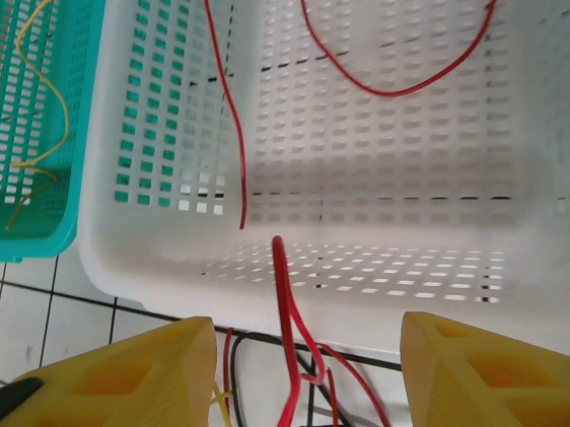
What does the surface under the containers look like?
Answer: It is white with dark lines forming a grid, like tiles.
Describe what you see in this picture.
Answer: Two yellow gripper fingers are over a white plastic basket with red wires in it, beside a green basket holding a yellow wire, with more red and black wires on the white surface below.
Is the white perforated plastic basket at pixel 378,143 to the gripper's left or to its right? Return JSON.
Answer: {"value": "right"}
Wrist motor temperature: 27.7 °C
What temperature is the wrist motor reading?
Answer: 27.7 °C
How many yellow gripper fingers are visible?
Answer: Two
